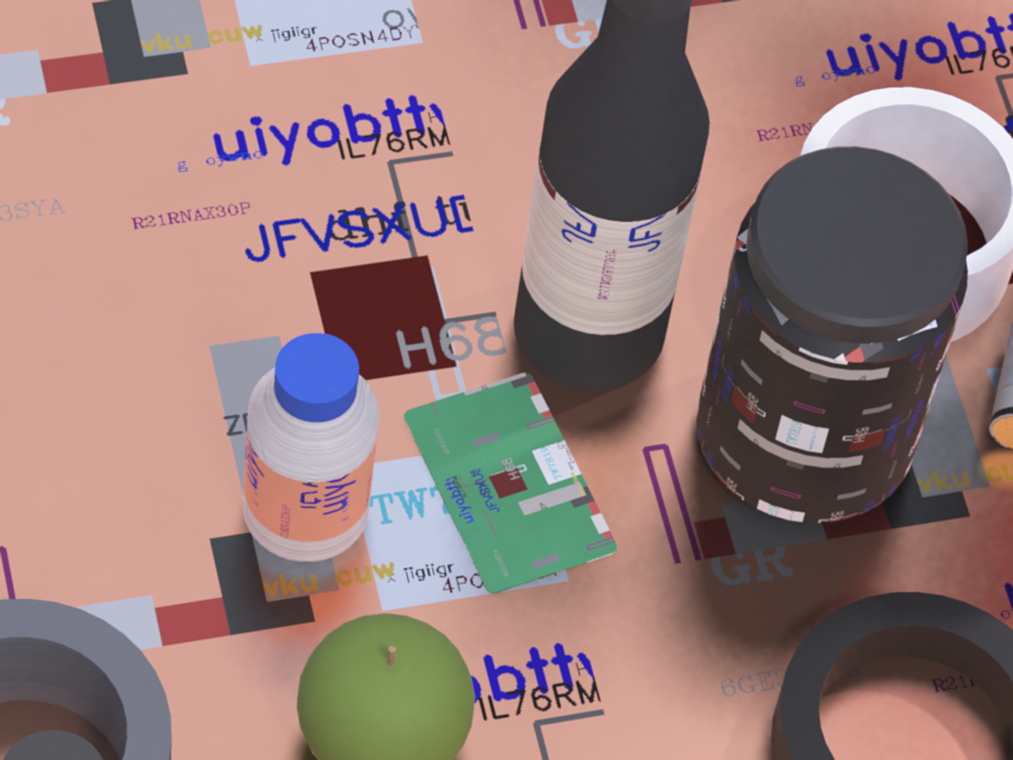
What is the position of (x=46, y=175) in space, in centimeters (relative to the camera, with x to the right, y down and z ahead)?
(-18.2, -8.1, 160.3)

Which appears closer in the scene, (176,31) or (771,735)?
(771,735)

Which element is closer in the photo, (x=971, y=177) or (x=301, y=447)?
(x=301, y=447)

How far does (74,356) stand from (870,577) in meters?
0.317

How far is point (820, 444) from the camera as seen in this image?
149.2 cm

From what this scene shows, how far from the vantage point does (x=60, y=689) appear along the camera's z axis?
146.7 cm

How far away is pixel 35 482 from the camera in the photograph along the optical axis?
5.012 ft

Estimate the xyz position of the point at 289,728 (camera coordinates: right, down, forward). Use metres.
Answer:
(-0.080, 0.127, 1.481)

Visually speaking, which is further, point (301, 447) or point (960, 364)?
point (960, 364)

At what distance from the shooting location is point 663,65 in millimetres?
1421

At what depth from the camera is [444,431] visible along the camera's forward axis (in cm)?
155.4

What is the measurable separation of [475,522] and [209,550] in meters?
0.101

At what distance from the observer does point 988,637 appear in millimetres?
1498

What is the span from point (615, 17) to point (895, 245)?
0.441 feet

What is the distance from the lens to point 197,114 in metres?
1.625

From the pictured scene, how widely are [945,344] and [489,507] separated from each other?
0.189 metres

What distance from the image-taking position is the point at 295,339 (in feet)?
4.774
